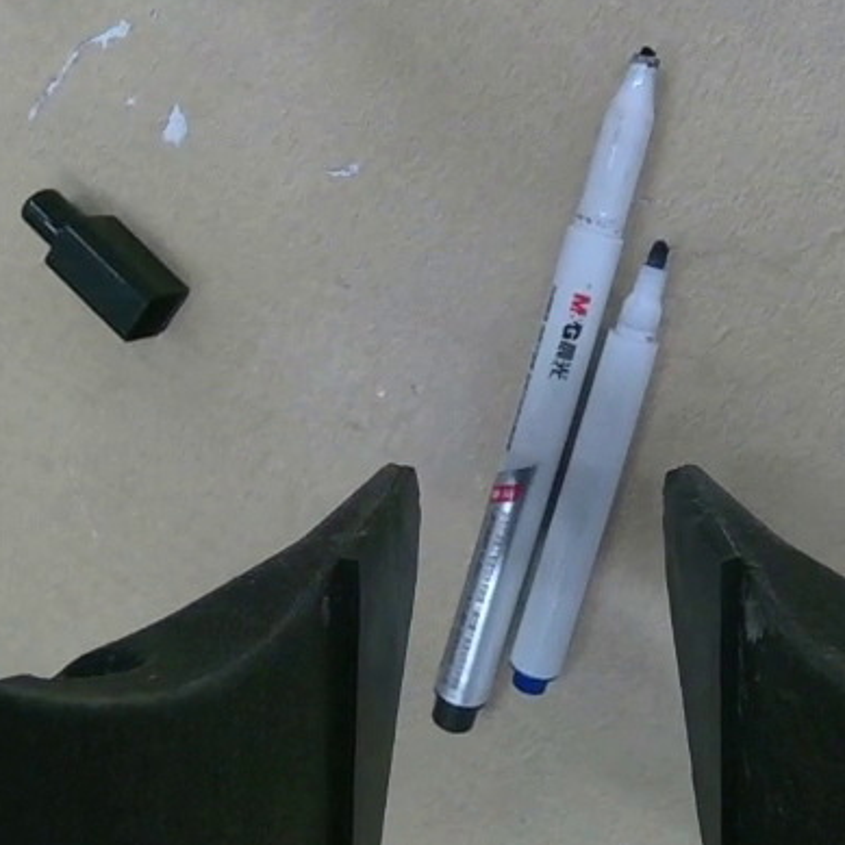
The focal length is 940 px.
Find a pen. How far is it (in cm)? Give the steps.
Pixel: (591, 242)
Endpoints: (454, 730), (649, 49)
Size in the image = √((649 − 454)² + (730 − 49)²) = 708 px
Physical size ≈ 12.8 cm
Depth = focal length × physical size / size in the image = 940 × 12.8 / 708 = 17.0 cm
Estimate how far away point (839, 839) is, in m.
0.062
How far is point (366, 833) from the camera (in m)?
0.106
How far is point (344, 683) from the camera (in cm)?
9.3
